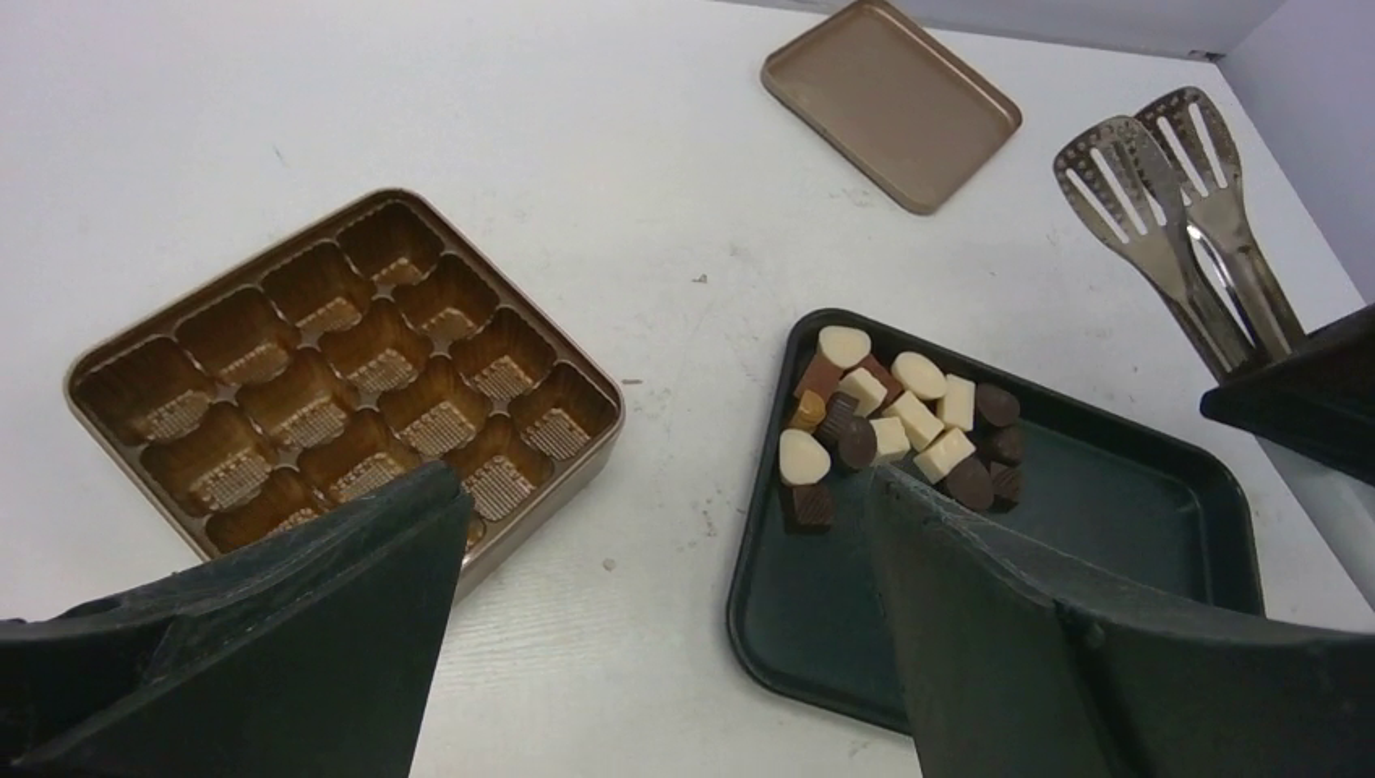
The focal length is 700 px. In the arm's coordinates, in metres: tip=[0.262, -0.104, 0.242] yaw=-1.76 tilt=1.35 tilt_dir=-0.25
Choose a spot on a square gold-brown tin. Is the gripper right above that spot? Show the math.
Square gold-brown tin: pixel (398, 347)
Where the gripper would land: (553, 629)
Error right in the picture: about -0.096 m
Error up in the picture: about 0.132 m
Picture right, in the arm's axes = (cos(yaw), sin(yaw)) = (cos(-1.76), sin(-1.76)) = (-0.188, -0.982)
Picture up, in the arm's axes = (-sin(yaw), cos(yaw)) = (0.982, -0.188)
Move = error right * picture right + error up * picture up = -0.096 * (-0.188, -0.982) + 0.132 * (0.982, -0.188) = (0.148, 0.069) m
Target = tip + move = (0.262, -0.104) + (0.148, 0.069) = (0.410, -0.035) m
Length of the move = sqrt(0.148^2 + 0.069^2) = 0.163 m
Lined up (within 0.02 m)? 0.163 >= 0.02, so no
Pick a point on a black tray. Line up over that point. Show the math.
Black tray: pixel (1103, 504)
Where the gripper would land: (553, 629)
Error right in the picture: about 0.360 m
Error up in the picture: about 0.097 m
Picture right, in the arm's axes = (cos(yaw), sin(yaw)) = (cos(-1.76), sin(-1.76)) = (-0.188, -0.982)
Picture up, in the arm's axes = (-sin(yaw), cos(yaw)) = (0.982, -0.188)
Move = error right * picture right + error up * picture up = 0.360 * (-0.188, -0.982) + 0.097 * (0.982, -0.188) = (0.028, -0.372) m
Target = tip + move = (0.262, -0.104) + (0.028, -0.372) = (0.290, -0.476) m
Length of the move = sqrt(0.028^2 + (-0.372)^2) = 0.373 m
Lined up before the move (within 0.02 m)? 0.373 >= 0.02, so no
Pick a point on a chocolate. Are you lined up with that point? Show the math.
Chocolate: pixel (894, 425)
Where the gripper would land: (553, 629)
Error right in the picture: about 0.197 m
Error up in the picture: about 0.129 m
Picture right, in the arm's axes = (cos(yaw), sin(yaw)) = (cos(-1.76), sin(-1.76)) = (-0.188, -0.982)
Picture up, in the arm's axes = (-sin(yaw), cos(yaw)) = (0.982, -0.188)
Move = error right * picture right + error up * picture up = 0.197 * (-0.188, -0.982) + 0.129 * (0.982, -0.188) = (0.090, -0.218) m
Target = tip + move = (0.262, -0.104) + (0.090, -0.218) = (0.352, -0.322) m
Length of the move = sqrt(0.090^2 + (-0.218)^2) = 0.236 m
Lined up (within 0.02 m)? 0.236 >= 0.02, so no
